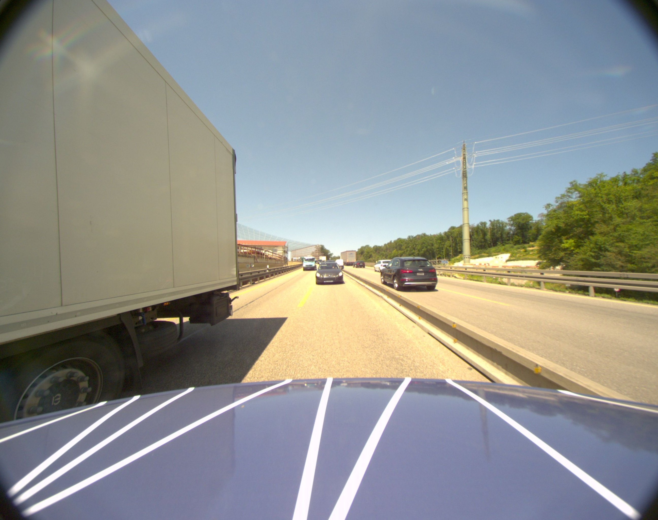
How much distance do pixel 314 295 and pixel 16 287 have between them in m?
10.1

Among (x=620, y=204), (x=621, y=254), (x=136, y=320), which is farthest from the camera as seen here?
(x=620, y=204)

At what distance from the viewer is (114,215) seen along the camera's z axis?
2.18m

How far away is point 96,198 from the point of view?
2005mm

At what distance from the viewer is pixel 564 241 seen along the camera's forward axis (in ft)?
168

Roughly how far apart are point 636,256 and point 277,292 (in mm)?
48827

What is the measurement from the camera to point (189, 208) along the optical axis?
3.36 m

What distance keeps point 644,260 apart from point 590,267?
33.3 ft

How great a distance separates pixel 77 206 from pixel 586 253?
61.4 m

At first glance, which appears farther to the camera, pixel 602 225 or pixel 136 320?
pixel 602 225

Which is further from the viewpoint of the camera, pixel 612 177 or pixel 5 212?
pixel 612 177

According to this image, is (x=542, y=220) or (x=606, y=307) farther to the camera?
(x=542, y=220)

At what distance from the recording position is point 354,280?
17.8 m

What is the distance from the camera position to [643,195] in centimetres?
4003

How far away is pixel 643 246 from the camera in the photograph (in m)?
35.7

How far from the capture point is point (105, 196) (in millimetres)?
2100

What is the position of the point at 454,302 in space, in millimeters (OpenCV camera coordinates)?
(4630, 1469, 8598)

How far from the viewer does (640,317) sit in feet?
19.3

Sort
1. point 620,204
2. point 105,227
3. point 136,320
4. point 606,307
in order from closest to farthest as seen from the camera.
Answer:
1. point 105,227
2. point 136,320
3. point 606,307
4. point 620,204

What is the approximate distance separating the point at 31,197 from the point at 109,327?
3.79ft

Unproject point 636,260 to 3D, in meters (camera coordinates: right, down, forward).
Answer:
(42.39, -0.35, 32.04)

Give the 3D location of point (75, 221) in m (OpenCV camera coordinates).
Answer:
(-2.02, -0.33, 1.84)

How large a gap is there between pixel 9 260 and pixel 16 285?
6.3 inches
